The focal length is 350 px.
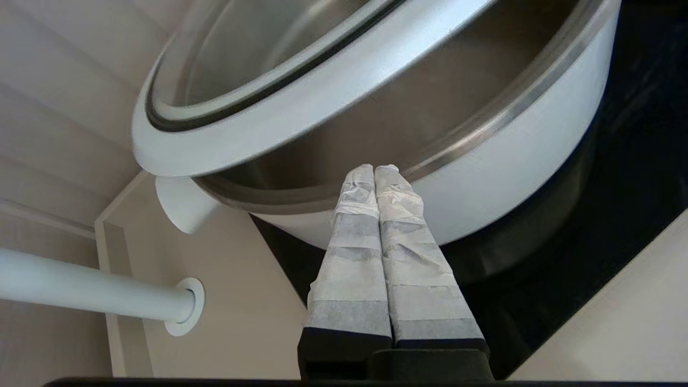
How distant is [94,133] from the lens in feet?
1.39

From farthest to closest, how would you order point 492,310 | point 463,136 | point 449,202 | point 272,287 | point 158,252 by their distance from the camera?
point 158,252 > point 272,287 > point 492,310 > point 449,202 > point 463,136

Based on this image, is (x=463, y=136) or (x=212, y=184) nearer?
(x=463, y=136)

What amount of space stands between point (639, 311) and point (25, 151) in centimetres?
57.7

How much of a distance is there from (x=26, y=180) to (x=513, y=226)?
20.72 inches

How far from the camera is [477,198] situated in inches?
7.46

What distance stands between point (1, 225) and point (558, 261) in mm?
561

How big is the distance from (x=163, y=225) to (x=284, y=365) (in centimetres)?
24.8

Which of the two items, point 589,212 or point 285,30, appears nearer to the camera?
point 589,212

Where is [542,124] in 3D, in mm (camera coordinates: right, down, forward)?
(95, -35, 166)

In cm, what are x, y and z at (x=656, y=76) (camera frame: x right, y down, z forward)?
(20.6, -8.1, 22.8)

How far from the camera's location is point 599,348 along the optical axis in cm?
18.9

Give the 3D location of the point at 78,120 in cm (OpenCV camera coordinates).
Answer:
(-31.3, -9.2, 40.5)

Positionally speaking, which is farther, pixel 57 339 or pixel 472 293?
pixel 57 339

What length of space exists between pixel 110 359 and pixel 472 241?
15.32 inches

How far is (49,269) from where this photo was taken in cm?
24.9

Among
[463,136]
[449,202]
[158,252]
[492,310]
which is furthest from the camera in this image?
[158,252]

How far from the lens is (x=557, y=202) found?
226 millimetres

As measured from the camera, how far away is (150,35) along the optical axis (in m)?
0.40

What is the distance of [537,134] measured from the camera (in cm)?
16.8

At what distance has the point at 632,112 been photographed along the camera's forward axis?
0.23 meters

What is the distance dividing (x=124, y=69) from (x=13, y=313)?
0.909ft

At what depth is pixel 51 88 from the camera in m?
0.38
